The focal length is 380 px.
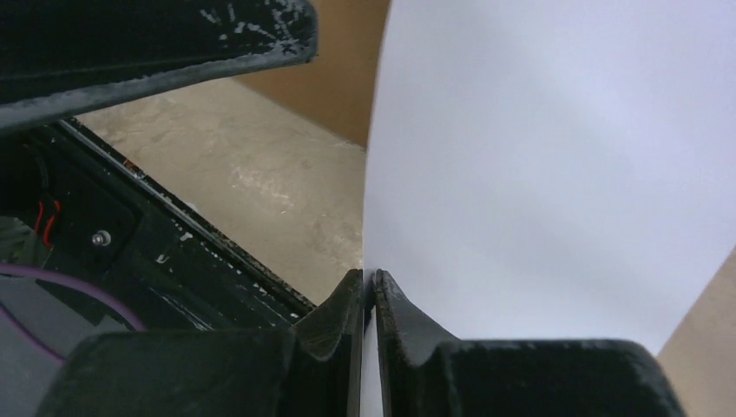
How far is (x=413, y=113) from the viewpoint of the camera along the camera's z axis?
10.36 inches

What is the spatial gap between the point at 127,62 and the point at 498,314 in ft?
0.892

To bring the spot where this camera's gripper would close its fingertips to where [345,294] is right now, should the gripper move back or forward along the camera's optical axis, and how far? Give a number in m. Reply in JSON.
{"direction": "back", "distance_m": 0.037}

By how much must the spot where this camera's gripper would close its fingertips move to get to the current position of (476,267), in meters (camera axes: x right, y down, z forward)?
(0.077, 0.013, 0.128)

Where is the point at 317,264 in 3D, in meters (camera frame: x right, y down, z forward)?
(-0.045, 0.040, 0.296)

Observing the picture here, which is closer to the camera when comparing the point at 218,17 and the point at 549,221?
the point at 218,17

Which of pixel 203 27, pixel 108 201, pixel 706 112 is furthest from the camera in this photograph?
pixel 108 201

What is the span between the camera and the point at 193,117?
28.3 cm

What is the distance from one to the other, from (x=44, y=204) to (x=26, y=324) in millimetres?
122

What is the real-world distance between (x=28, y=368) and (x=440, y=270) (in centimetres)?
39.0

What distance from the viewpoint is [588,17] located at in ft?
0.781

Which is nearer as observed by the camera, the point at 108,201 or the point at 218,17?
the point at 218,17

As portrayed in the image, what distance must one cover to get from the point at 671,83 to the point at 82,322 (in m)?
0.496

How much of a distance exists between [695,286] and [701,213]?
0.054 metres

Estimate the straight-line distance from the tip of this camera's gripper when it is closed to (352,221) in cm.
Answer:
14.0

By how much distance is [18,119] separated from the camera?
55 millimetres

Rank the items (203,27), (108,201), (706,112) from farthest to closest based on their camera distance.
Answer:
(108,201) > (706,112) > (203,27)

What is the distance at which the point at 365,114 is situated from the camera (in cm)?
26.6

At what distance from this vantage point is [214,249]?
307 millimetres

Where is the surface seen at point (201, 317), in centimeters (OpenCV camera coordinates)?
(-14.7, 8.8, 31.9)

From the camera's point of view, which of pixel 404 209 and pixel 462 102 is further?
pixel 404 209

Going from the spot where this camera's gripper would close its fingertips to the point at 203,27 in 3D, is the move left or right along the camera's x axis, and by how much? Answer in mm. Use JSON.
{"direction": "left", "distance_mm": 31}

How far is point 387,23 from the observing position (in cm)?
25.1

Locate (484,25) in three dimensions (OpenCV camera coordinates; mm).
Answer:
(73, -124, 247)

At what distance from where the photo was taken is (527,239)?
0.267 m

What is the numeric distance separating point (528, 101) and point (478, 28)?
5.8cm

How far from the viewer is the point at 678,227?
260 millimetres
